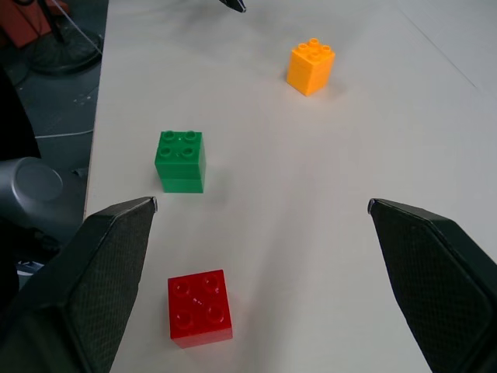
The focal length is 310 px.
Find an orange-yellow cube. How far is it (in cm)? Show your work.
Location: (311, 60)
Edge pixels: (302, 92), (317, 39)
Apparent span = √((317 − 302)² + (92 − 39)²) = 55 px
Real span ≈ 5.1 cm
Depth = focal length × real span / apparent span = 310 × 5.1 / 55 = 28.7 cm
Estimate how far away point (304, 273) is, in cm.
20.2
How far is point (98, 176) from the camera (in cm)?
24.6
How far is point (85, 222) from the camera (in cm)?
7.1
